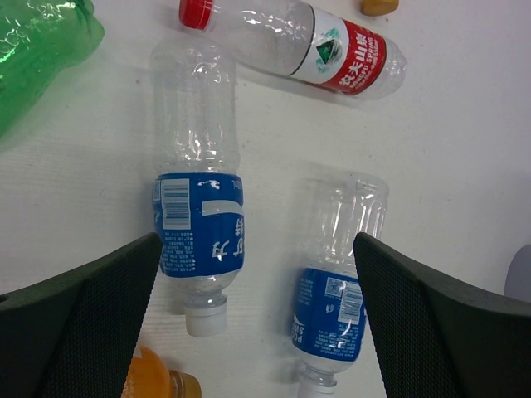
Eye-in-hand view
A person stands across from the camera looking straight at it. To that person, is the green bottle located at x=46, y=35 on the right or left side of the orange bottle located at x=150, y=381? Right.
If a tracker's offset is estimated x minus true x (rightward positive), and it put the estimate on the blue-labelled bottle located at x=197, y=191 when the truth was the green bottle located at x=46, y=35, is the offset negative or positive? Positive.
